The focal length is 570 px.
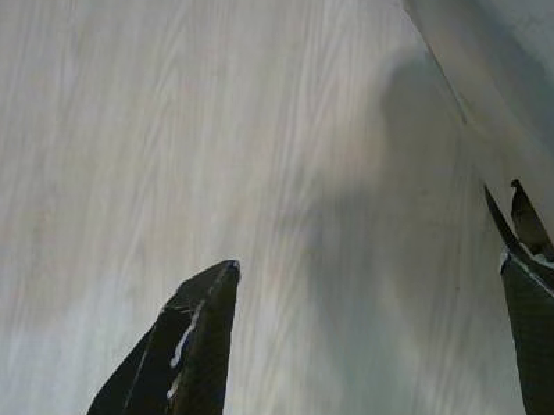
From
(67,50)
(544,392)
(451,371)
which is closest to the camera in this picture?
(544,392)

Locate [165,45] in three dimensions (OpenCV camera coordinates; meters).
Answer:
(-0.110, -0.161, 0.565)

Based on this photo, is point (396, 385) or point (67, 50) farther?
point (67, 50)

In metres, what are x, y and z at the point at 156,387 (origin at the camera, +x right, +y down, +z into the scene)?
(-0.016, 0.023, 0.075)

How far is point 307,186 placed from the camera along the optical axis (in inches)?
19.92

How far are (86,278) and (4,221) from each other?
108 mm

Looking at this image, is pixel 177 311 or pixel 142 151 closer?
pixel 177 311

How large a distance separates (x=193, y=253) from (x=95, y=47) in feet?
0.784

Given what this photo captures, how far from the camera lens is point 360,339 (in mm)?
468

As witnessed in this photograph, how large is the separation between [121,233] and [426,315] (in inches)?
11.11

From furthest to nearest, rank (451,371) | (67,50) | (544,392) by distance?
1. (67,50)
2. (451,371)
3. (544,392)

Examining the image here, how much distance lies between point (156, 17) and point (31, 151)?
0.595 feet

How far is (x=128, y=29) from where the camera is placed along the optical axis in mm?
576

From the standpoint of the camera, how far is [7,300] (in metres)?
0.545

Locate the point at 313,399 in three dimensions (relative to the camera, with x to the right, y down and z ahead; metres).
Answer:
(0.030, 0.156, 0.465)

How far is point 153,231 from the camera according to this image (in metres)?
0.525

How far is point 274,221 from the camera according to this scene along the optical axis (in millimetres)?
507

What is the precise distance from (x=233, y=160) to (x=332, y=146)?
0.092m

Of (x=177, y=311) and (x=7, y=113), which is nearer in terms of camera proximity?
(x=177, y=311)

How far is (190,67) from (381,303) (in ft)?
0.949

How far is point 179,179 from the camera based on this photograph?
20.96 inches

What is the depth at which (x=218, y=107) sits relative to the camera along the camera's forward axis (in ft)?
1.771

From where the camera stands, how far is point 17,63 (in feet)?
1.971
